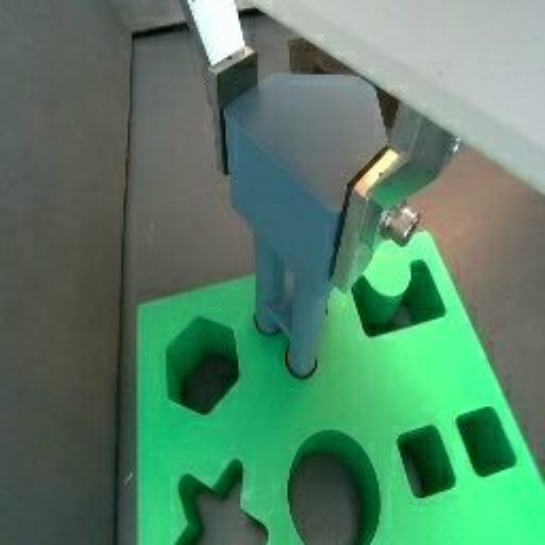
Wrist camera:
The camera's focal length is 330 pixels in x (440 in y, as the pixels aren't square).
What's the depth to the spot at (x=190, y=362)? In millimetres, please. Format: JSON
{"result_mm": 264}
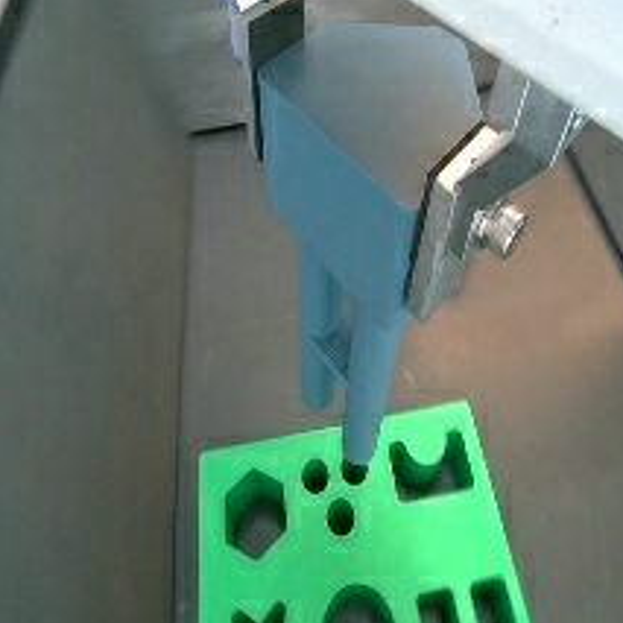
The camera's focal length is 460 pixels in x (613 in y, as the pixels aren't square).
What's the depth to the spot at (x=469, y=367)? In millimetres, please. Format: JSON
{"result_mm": 462}
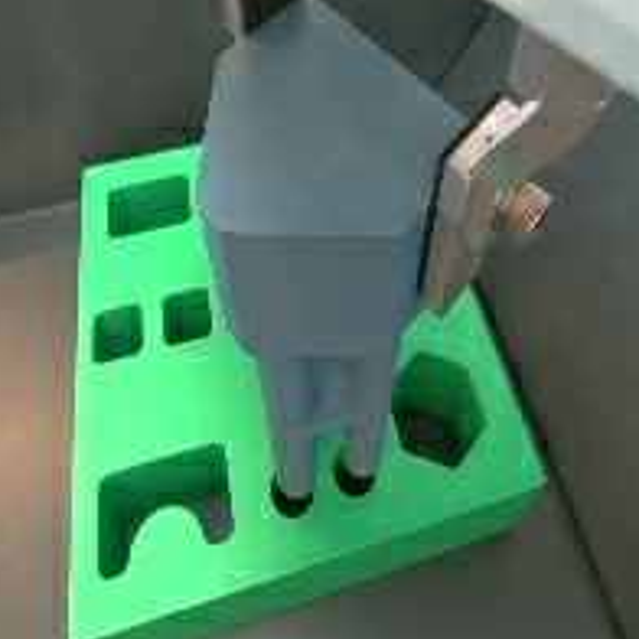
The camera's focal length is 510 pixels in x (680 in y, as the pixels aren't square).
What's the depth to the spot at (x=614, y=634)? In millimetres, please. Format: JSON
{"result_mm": 273}
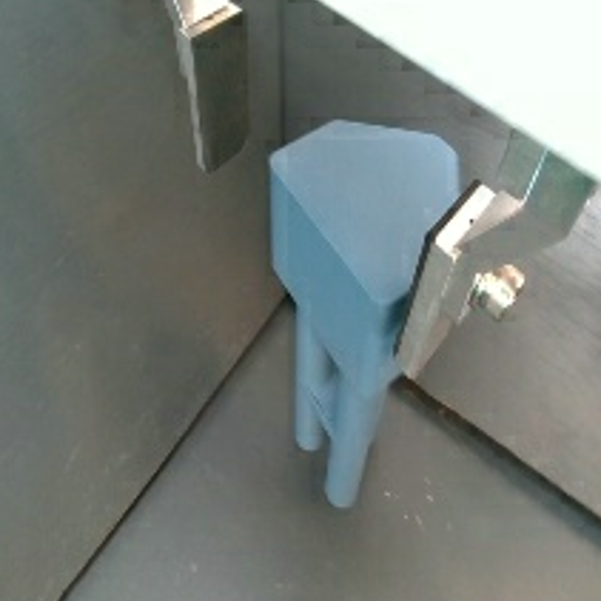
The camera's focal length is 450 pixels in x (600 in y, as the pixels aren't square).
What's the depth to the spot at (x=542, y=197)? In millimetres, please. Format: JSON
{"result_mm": 92}
